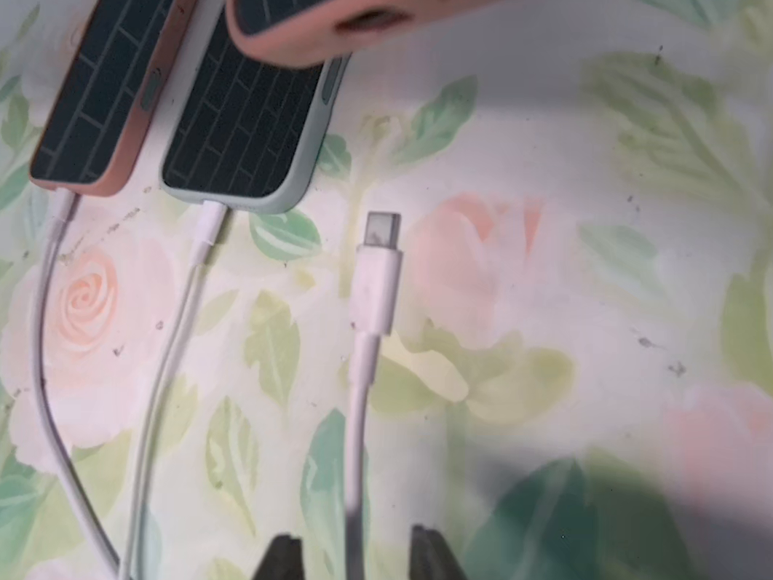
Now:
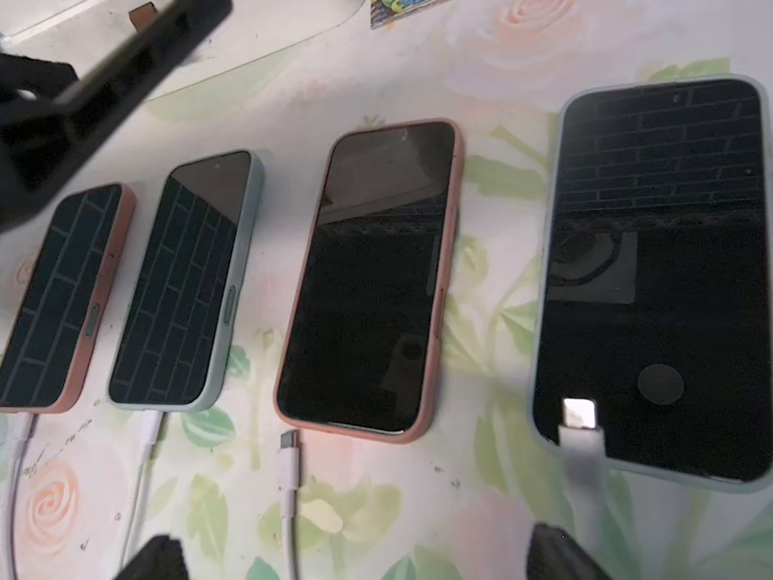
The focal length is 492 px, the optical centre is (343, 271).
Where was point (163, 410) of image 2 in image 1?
[228, 204]
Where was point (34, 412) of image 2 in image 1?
[76, 191]
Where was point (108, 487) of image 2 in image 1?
[152, 289]
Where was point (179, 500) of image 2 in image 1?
[237, 318]
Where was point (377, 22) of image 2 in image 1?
out of view
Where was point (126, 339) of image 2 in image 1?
[190, 116]
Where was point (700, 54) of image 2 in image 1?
out of view
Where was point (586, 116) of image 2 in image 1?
out of view
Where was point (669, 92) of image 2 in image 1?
out of view
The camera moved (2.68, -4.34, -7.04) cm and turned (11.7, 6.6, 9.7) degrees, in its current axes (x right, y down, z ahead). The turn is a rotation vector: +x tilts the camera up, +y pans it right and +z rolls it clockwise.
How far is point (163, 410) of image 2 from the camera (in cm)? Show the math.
In image 1: (228, 204)
Lens distortion: small, but non-square pixels can throw off triangulation
Depth ~ 26.1 cm
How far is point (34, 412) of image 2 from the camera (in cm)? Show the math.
In image 1: (76, 191)
Lens distortion: small, but non-square pixels can throw off triangulation
Depth ~ 30.2 cm
